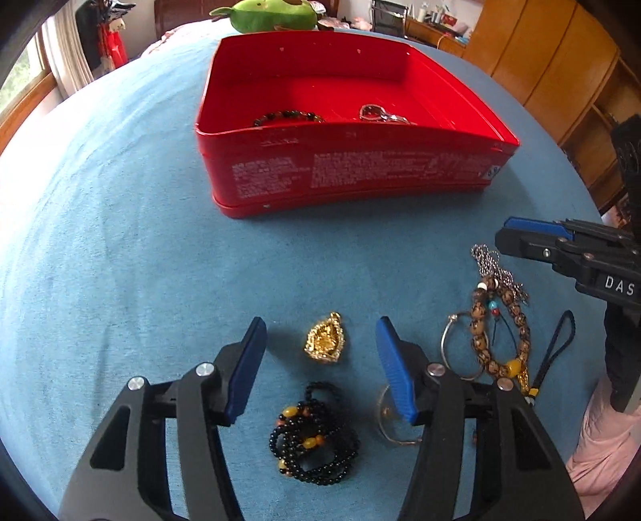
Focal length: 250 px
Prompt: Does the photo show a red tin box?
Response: yes

